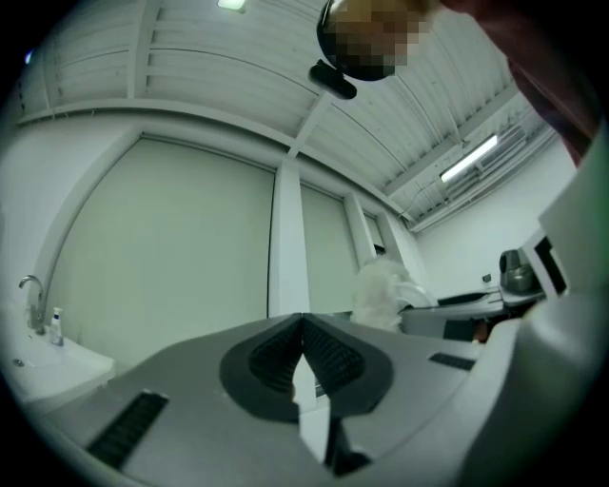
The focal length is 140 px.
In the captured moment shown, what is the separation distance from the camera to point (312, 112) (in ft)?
3.67

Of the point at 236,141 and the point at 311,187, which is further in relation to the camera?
the point at 311,187

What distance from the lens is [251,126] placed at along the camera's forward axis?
1086mm

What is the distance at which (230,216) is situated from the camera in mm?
1029

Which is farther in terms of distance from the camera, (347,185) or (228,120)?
(347,185)

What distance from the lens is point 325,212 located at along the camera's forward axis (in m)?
1.67

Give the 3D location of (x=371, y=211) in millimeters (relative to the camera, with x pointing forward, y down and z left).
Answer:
(2244, -537, -1115)

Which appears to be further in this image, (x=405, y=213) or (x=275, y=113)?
(x=405, y=213)

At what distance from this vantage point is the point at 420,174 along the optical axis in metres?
1.74

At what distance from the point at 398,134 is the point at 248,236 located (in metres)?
1.99

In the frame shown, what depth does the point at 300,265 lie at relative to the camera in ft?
3.35

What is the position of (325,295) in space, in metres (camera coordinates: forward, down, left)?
(1.168, 0.439, -0.178)

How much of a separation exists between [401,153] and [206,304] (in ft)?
8.34

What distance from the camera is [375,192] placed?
1950mm

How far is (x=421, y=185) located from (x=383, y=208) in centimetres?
76.9

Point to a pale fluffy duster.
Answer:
(383, 289)

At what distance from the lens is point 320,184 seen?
66.33 inches

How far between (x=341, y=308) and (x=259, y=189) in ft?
4.37
